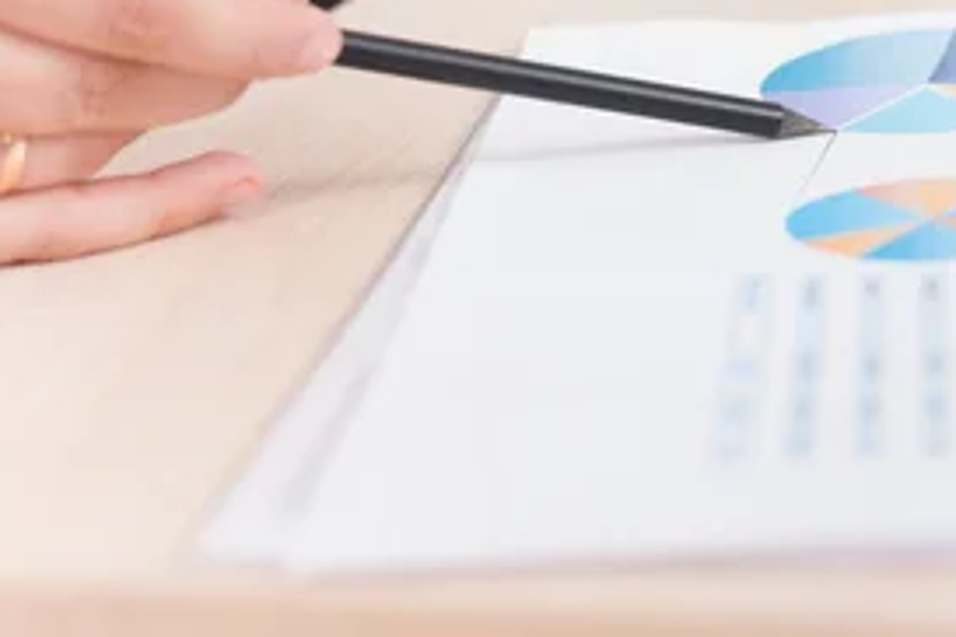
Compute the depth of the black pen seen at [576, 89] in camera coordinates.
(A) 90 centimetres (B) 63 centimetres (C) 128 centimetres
(B)
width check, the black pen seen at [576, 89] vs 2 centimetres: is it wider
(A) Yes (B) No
(B)
